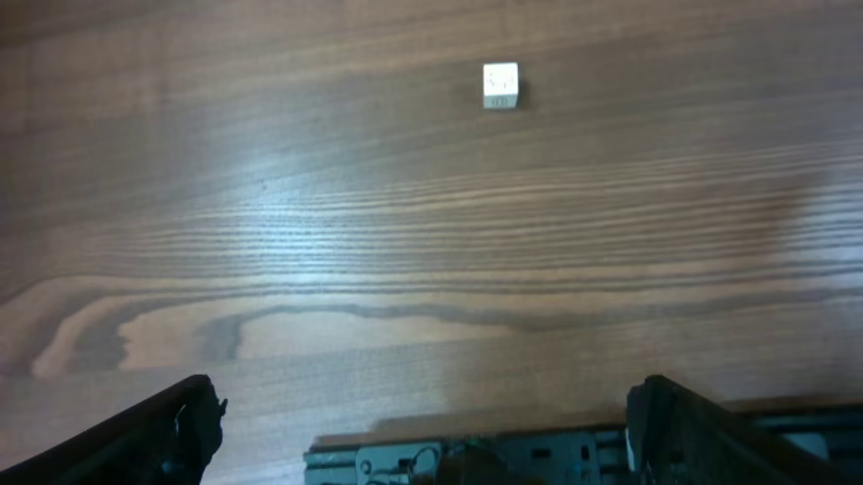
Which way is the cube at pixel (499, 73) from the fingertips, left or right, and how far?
right by 5.9 cm
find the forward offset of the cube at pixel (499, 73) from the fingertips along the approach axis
33.7 cm
